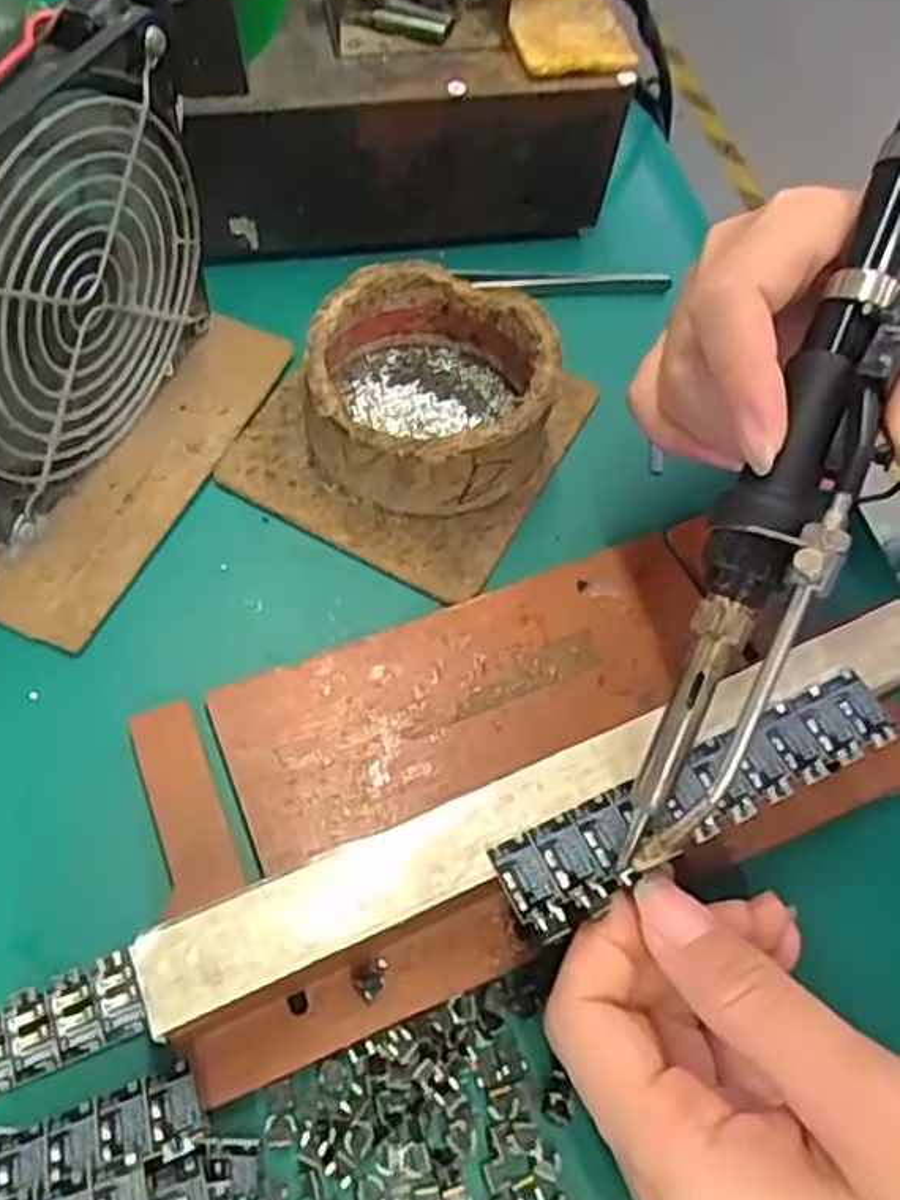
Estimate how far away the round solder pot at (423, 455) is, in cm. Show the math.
Opposite edges: (303, 379), (563, 379)
Actual size ≈ 8.9 cm
Size in pixels = 563 - 303 = 260 px
Focal length ≈ 920 px
Depth = focal length * actual size / size in pixels = 920 * 8.9 / 260 = 31.5 cm
